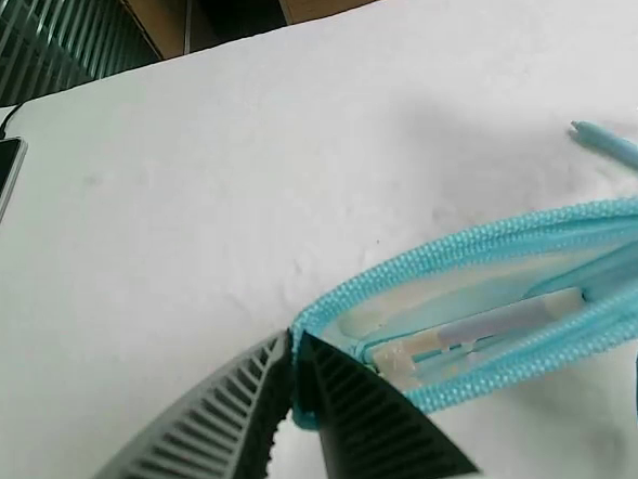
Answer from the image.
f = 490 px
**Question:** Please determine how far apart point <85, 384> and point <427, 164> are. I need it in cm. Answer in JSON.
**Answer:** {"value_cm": 26.0}

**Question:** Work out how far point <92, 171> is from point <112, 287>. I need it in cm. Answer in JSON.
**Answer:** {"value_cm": 9.3}

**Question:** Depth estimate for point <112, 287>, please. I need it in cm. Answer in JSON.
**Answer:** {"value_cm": 33.1}

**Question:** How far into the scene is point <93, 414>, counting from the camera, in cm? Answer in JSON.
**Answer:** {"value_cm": 30.6}

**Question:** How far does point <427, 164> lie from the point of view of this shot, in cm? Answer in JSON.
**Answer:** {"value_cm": 32.0}

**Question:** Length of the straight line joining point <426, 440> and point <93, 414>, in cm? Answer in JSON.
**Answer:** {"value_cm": 27.7}

